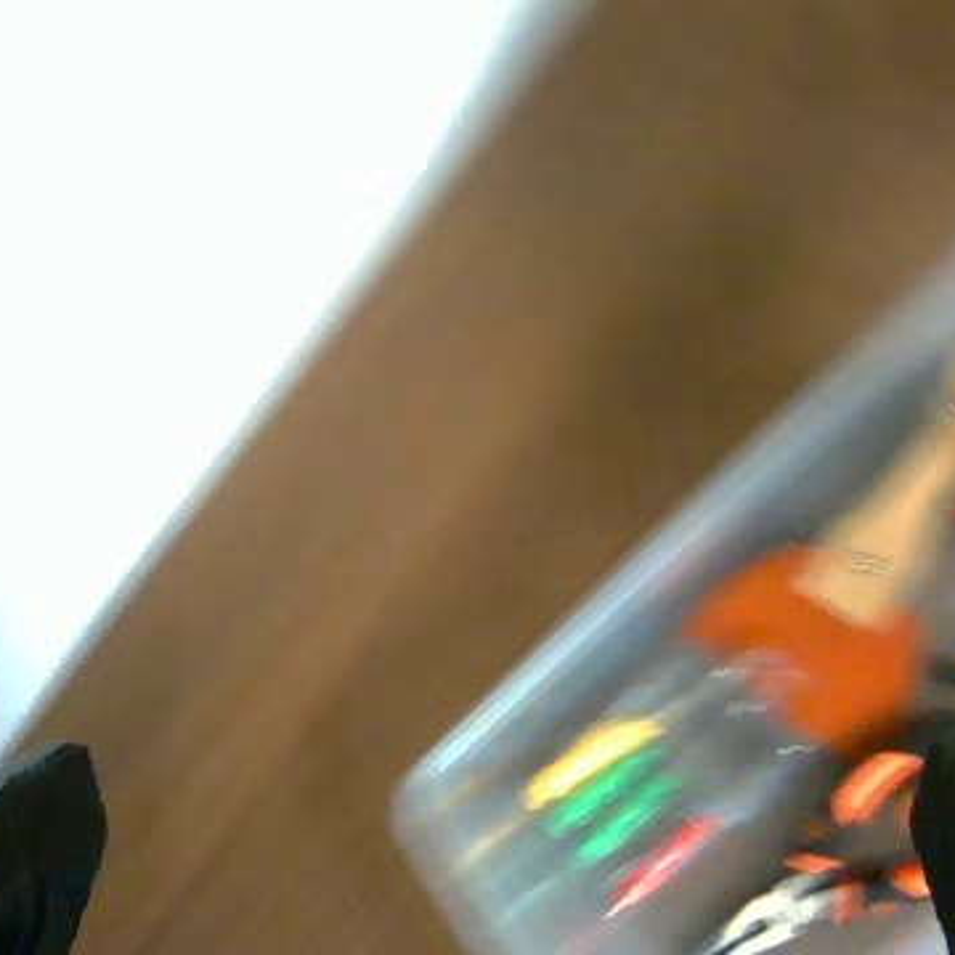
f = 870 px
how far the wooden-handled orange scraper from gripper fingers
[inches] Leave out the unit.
12.9

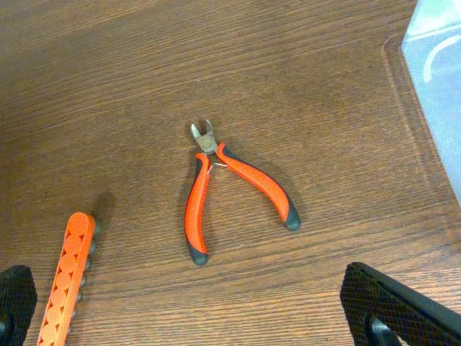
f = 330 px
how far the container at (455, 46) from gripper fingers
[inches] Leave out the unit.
6.8

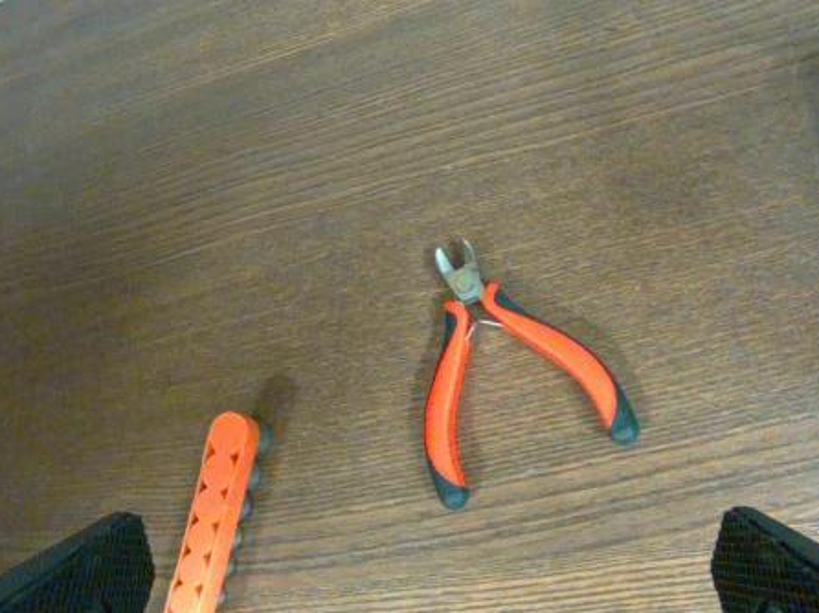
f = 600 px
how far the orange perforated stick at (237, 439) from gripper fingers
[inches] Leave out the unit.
7.0

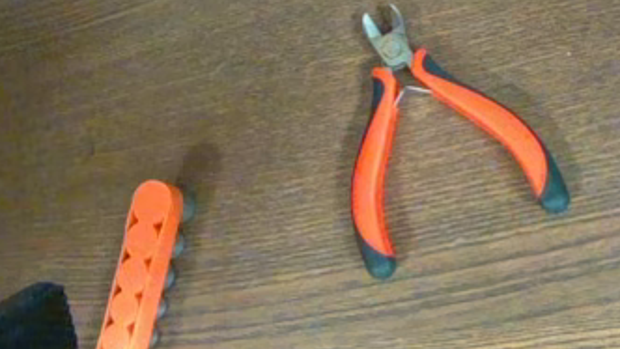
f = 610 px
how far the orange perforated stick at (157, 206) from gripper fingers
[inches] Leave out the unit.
7.0

